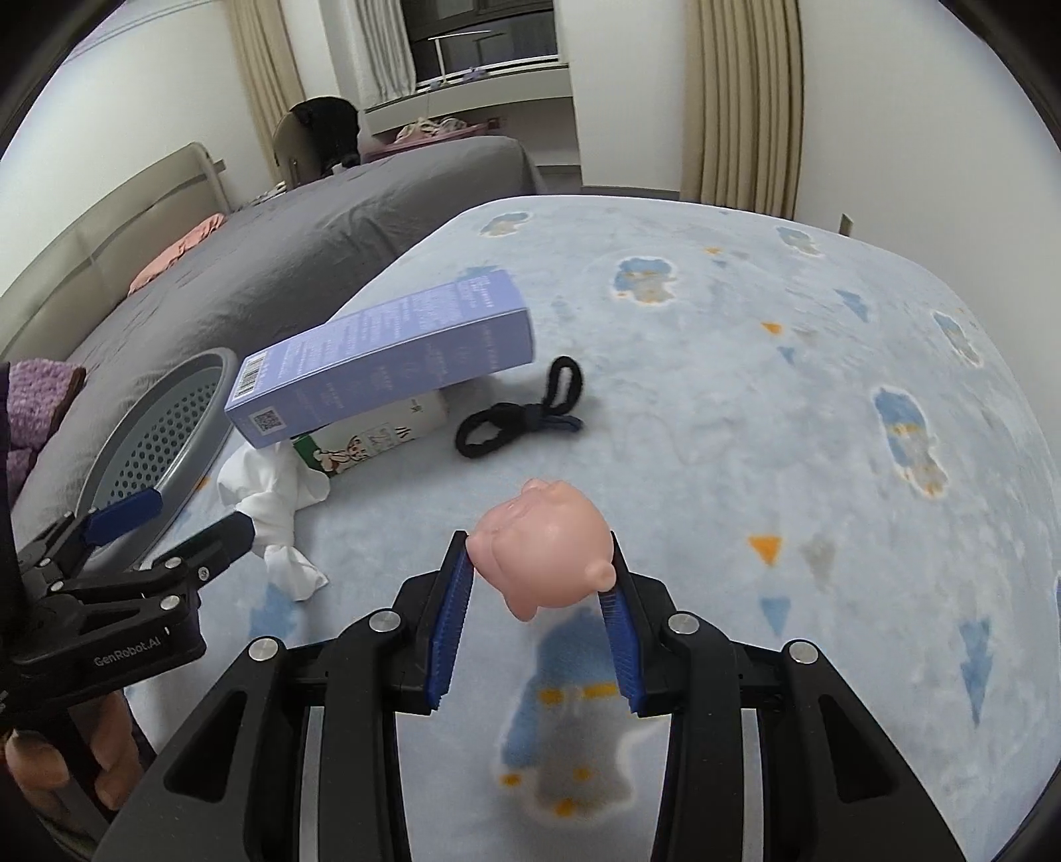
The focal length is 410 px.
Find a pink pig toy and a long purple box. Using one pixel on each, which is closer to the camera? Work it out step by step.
Pink pig toy: at (543, 549), depth ≈ 9.3 cm
Long purple box: at (439, 336), depth ≈ 16.3 cm
Compare the depths: 9.3 < 16.3
Closer to the camera: pink pig toy
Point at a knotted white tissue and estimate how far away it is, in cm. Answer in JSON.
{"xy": [270, 483], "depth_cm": 17.2}
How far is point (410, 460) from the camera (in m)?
0.207
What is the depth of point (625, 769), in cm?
10.6
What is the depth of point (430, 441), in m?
0.214
